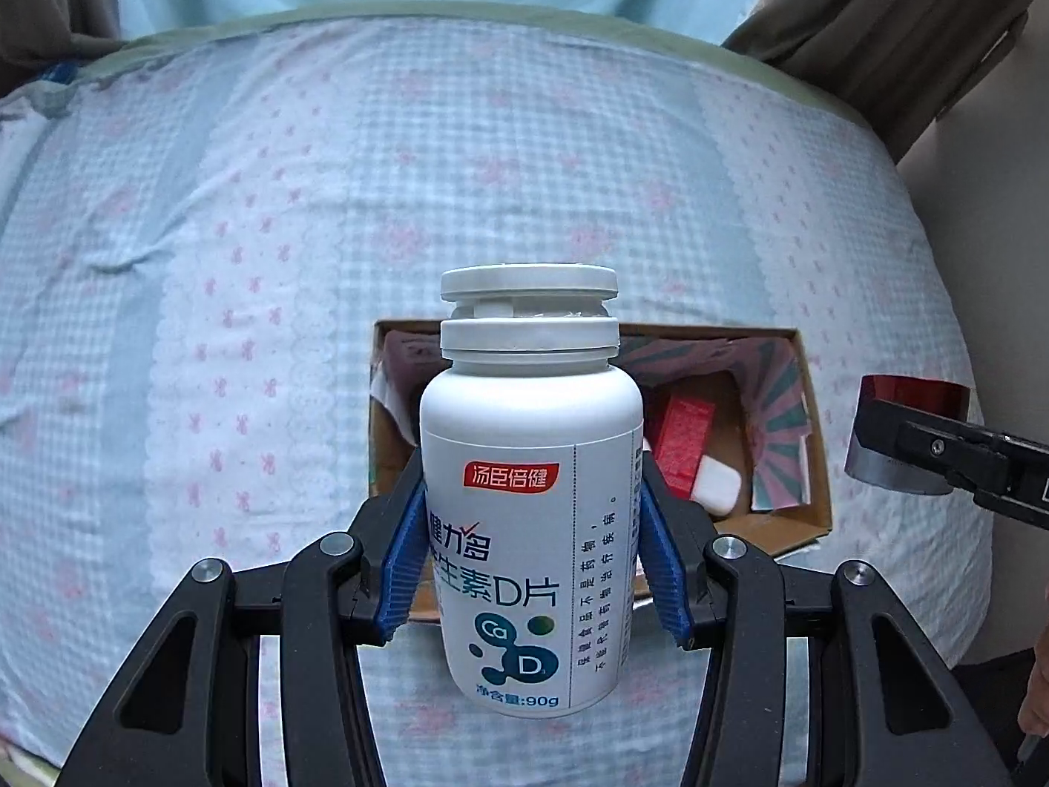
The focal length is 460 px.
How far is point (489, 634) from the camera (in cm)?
7.4
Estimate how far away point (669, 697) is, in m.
0.283
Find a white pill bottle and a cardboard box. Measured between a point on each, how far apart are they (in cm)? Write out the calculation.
White pill bottle: pixel (533, 427), depth ~ 7.0 cm
Cardboard box: pixel (780, 531), depth ~ 28.2 cm
Offset across the image ~ 21.8 cm
Depth offset = 28.2 - 7.0 = 21.2 cm
Total distance = sqrt(offset across the image**2 + depth offset**2) = sqrt(21.8**2 + 21.2**2) = 30.4 cm
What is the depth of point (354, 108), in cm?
40.0
